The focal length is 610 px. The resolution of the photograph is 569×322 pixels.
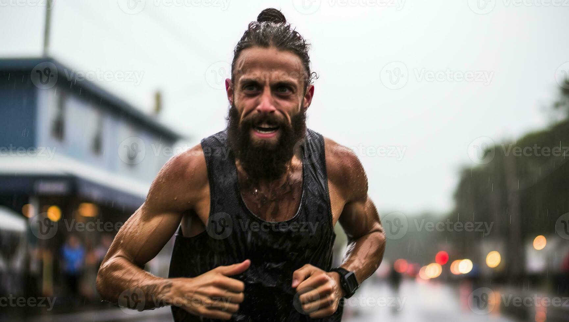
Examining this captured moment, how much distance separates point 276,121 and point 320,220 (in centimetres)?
48

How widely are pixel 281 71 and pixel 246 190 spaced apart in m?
0.54

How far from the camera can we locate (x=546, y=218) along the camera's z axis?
35594 mm

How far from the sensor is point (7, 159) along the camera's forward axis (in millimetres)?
17734

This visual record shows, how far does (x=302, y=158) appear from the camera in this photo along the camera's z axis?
114 inches

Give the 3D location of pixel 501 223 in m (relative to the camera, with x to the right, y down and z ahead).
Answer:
(16.34, 4.69, 46.06)

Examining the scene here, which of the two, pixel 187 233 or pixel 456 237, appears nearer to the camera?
pixel 187 233

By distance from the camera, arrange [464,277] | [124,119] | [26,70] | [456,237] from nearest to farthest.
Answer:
[26,70], [124,119], [464,277], [456,237]

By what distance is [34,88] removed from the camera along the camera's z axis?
18031 mm

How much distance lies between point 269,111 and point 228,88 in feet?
1.33

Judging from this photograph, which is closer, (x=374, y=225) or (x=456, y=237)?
(x=374, y=225)

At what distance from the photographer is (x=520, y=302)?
2025 cm

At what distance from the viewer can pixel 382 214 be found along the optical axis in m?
77.5

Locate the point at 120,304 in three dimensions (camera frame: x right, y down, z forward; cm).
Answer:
(-67, 59, 252)

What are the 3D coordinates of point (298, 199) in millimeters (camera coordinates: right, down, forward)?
(63, 170, 2713)

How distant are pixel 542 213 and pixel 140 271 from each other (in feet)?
120

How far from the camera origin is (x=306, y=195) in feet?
8.92

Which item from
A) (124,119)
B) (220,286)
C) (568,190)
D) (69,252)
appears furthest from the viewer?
(568,190)

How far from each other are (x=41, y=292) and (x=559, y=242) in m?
24.4

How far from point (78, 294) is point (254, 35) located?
44.1 ft

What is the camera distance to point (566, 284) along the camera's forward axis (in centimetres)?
2238

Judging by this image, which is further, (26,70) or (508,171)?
(508,171)

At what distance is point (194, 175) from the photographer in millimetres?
2611
